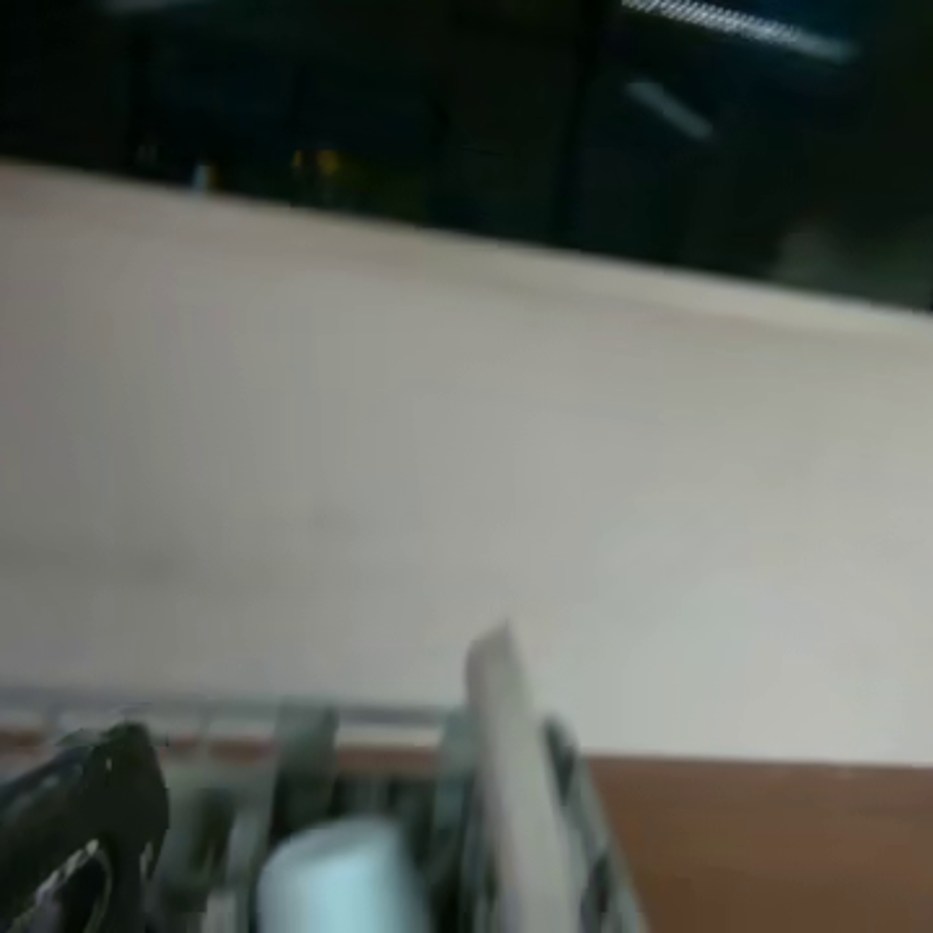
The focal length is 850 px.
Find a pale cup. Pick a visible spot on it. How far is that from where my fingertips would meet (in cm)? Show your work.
Where the fingertips would meet: at (573, 766), depth ≈ 9.5 cm
Pale cup: at (351, 882), depth ≈ 31.8 cm
Ahead = object depth - fingertip depth = 31.8 - 9.5 = 22.3 cm
Right of the fingertips ≈ -8.7 cm
Down from the fingertips ≈ 12.4 cm
Total distance = sqrt(ahead^2 + right^2 + down^2) = sqrt(22.3^2 + (-8.7)^2 + 12.4^2) = 27.0 cm
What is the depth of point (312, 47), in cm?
55.0
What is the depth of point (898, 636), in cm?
72.0
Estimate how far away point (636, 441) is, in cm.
64.3
